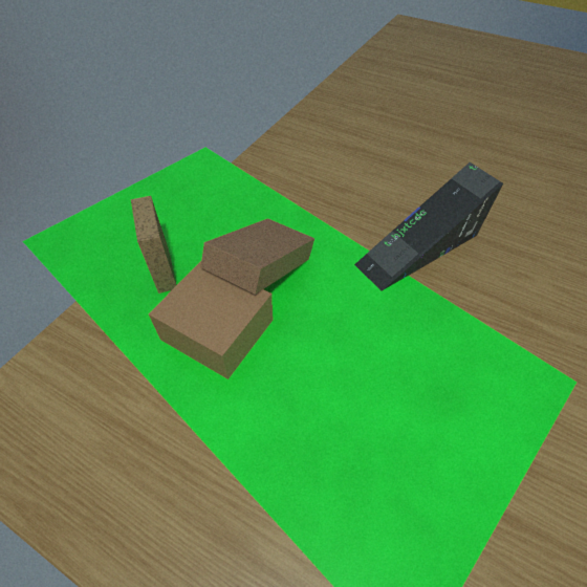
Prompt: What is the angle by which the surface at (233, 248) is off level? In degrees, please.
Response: 25 deg

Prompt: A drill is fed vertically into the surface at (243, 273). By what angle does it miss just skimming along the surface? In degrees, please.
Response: 26 deg

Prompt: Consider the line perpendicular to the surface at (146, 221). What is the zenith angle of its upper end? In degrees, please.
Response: 0 deg

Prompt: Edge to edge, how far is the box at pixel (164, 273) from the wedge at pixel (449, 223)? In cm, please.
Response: 20.5 centimetres

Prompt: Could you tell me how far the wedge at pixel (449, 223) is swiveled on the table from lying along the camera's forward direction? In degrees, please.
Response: 55 deg

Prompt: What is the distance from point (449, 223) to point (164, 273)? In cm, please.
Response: 31.8 centimetres

